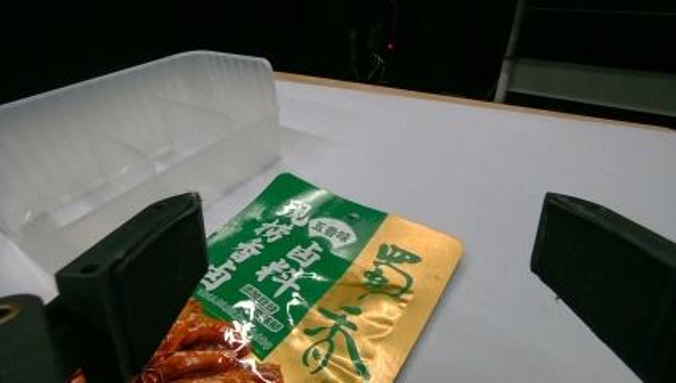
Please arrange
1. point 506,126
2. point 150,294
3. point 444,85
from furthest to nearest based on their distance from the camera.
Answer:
point 444,85 → point 506,126 → point 150,294

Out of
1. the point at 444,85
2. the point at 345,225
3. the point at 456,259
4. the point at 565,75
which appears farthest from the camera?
the point at 444,85

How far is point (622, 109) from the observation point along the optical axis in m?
1.383

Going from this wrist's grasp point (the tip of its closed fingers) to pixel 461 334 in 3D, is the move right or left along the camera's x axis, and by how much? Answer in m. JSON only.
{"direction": "right", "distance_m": 0.060}

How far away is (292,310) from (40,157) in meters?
0.263

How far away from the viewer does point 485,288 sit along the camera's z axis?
0.214m

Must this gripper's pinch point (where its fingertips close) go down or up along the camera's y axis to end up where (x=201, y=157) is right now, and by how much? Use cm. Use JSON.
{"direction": "up", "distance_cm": 3.3}

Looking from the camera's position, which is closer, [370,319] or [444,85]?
[370,319]

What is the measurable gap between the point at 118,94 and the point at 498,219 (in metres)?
0.358

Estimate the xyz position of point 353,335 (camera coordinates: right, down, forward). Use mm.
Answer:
(8, 78, 186)

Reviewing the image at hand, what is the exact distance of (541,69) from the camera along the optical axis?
1438 millimetres

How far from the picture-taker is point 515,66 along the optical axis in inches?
58.06

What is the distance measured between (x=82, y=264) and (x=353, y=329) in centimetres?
15.3

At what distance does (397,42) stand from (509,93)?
0.710 metres

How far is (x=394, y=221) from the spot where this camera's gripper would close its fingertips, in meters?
0.147

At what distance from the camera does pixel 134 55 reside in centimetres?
124.2

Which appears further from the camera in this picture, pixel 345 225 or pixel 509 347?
pixel 345 225

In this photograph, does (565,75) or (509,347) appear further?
(565,75)

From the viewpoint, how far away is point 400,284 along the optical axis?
0.212 m

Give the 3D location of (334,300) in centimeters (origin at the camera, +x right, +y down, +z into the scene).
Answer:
(-0.2, 6.5, 20.5)

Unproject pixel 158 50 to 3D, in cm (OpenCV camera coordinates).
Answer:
(-67.9, -53.5, 130.7)

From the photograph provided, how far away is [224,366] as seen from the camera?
173 millimetres

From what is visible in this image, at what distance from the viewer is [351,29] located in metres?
1.706

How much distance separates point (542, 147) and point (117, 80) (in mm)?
420

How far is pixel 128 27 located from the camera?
1.201m

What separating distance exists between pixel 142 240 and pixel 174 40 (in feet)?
5.023

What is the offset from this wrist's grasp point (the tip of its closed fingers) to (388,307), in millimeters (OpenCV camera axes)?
(21, 60, 88)
